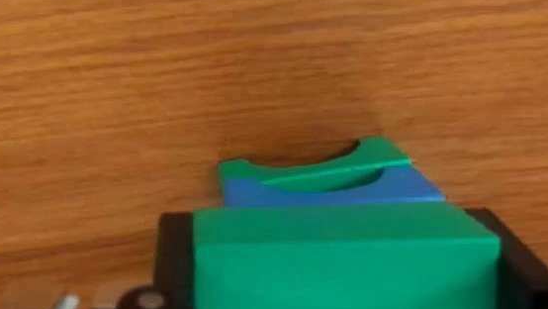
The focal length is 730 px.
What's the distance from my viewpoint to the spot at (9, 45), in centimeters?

23.3 centimeters

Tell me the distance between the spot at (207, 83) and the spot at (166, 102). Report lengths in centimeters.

1.5 centimeters

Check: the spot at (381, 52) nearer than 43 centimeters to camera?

Yes

